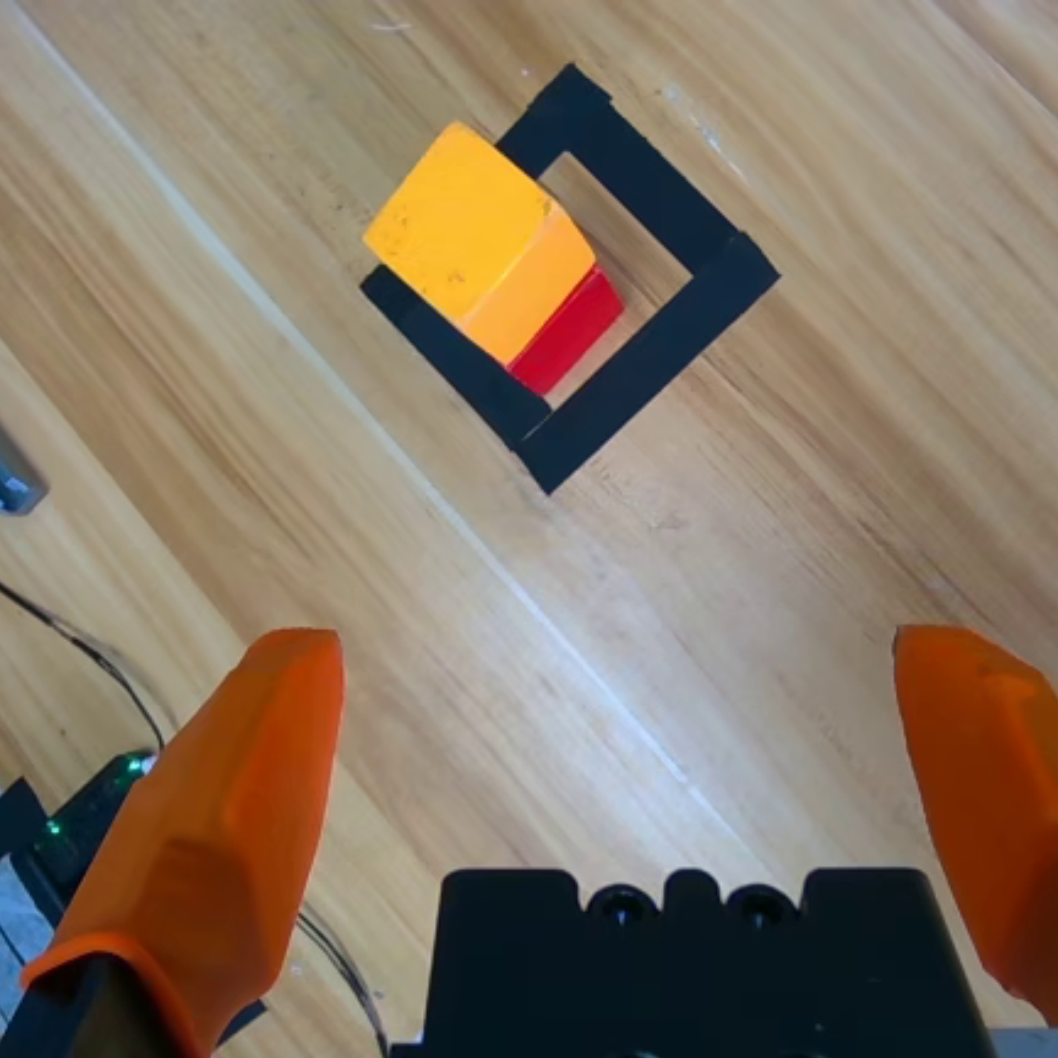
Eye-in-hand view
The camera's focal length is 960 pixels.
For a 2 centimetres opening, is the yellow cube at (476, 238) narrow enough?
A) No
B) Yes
A
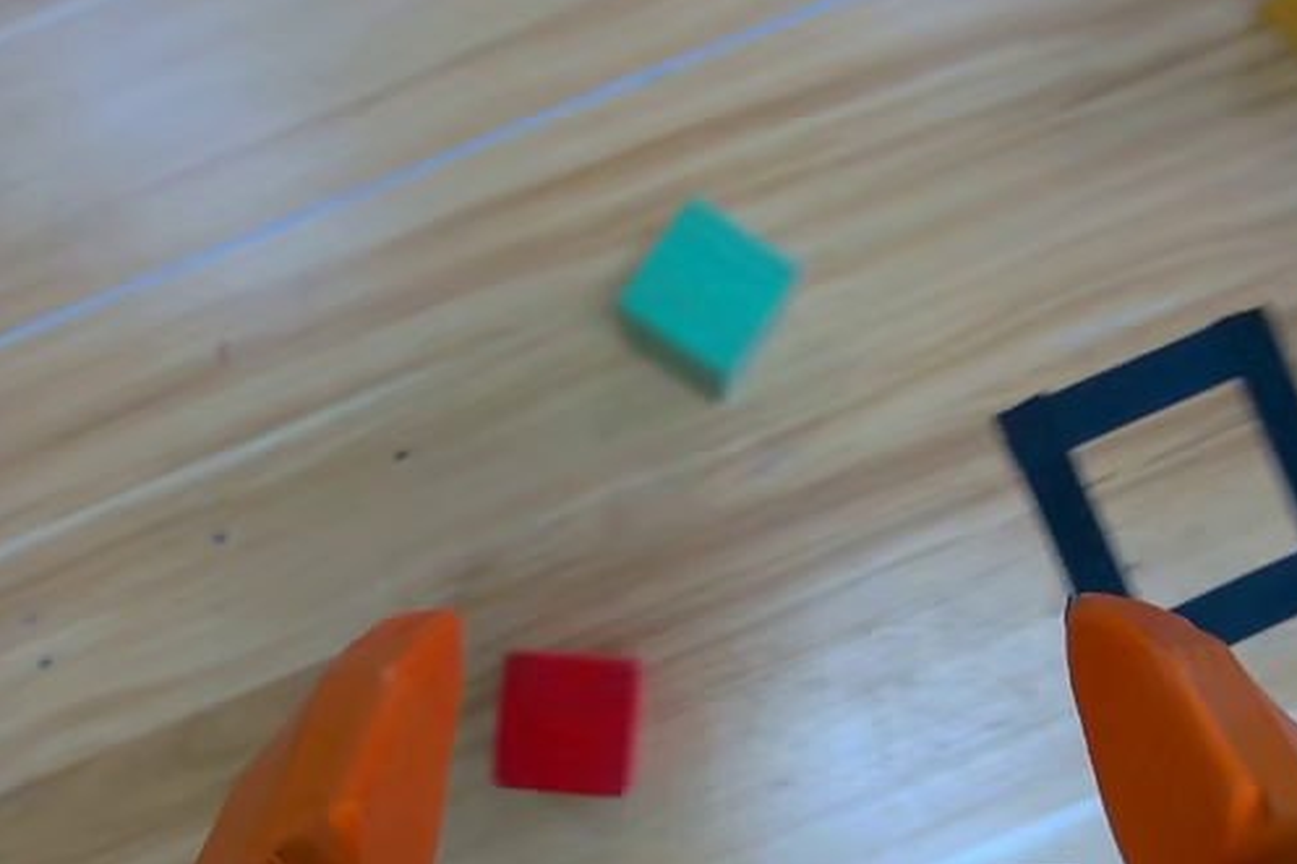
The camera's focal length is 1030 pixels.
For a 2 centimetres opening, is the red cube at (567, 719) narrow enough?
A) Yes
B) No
B
